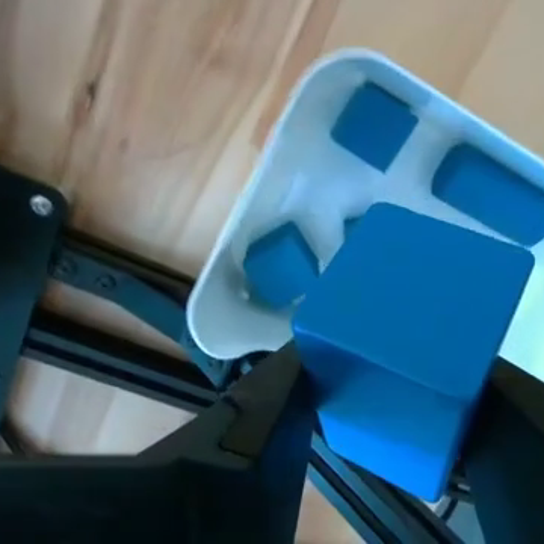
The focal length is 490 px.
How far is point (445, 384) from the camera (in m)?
0.071
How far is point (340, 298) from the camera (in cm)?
8.0
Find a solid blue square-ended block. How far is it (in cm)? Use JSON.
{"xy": [375, 123], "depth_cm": 23.0}
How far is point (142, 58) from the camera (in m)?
0.239
